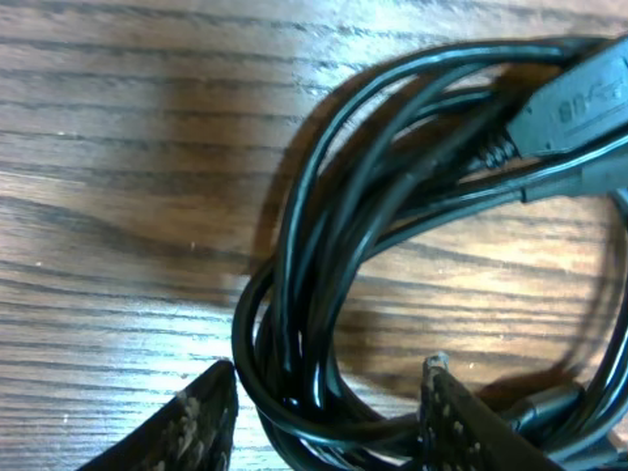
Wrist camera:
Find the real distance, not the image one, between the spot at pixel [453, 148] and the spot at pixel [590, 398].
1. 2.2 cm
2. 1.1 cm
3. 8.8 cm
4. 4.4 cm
3.
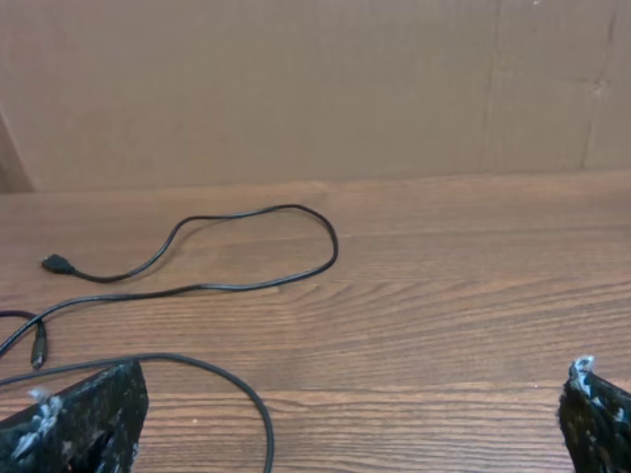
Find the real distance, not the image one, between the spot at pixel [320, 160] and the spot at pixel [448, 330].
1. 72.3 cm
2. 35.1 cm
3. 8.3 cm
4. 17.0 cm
2.
